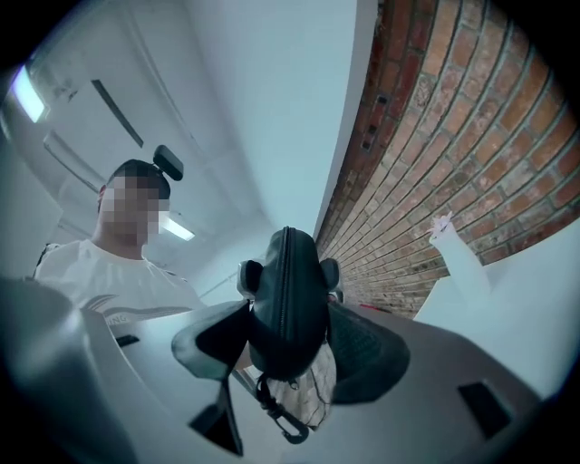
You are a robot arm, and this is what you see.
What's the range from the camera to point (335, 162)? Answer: roughly 0.55m
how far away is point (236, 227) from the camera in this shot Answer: roughly 3.16m
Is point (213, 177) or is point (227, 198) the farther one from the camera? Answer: point (227, 198)
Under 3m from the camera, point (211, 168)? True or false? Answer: true
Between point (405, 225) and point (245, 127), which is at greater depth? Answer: point (245, 127)
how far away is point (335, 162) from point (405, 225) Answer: roughly 0.43m
